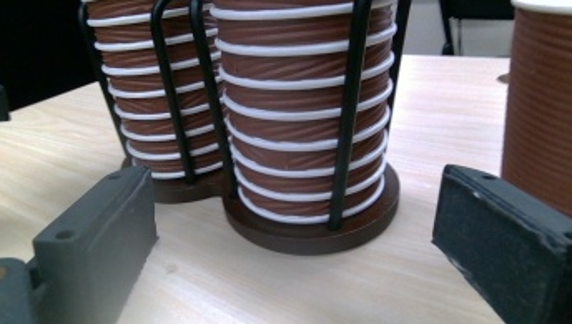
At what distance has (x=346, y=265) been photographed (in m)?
0.178

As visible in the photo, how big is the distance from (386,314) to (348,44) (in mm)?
111

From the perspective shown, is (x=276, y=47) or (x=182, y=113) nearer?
(x=276, y=47)

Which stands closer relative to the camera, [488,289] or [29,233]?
[488,289]

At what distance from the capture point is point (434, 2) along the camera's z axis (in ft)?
4.442

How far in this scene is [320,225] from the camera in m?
0.186

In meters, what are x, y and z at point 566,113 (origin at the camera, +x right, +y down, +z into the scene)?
(0.109, -0.019, 0.148)

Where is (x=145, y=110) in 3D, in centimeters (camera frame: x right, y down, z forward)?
(-8.5, -3.1, 21.4)

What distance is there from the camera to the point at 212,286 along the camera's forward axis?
0.563 feet

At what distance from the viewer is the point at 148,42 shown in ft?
0.640

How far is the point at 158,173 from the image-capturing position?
9.27 inches

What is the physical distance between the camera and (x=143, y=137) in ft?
0.734

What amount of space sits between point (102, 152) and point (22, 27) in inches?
34.68

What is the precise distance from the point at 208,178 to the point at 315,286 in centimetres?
10.6

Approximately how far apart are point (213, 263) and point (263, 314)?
1.67 inches

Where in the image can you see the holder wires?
(351, 97)

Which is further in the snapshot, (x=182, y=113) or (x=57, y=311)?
(x=182, y=113)

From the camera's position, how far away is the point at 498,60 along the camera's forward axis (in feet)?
1.471
